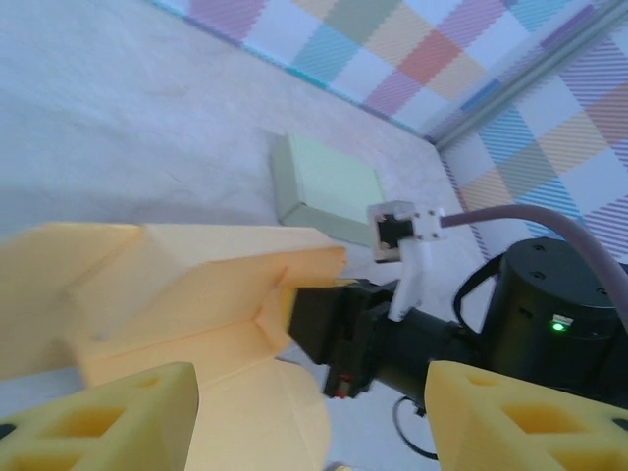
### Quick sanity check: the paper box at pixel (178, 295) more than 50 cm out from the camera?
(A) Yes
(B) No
(B) No

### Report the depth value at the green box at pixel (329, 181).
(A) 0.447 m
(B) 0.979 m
(A) 0.447 m

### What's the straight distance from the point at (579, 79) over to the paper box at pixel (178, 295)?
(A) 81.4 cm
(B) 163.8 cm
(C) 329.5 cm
(A) 81.4 cm

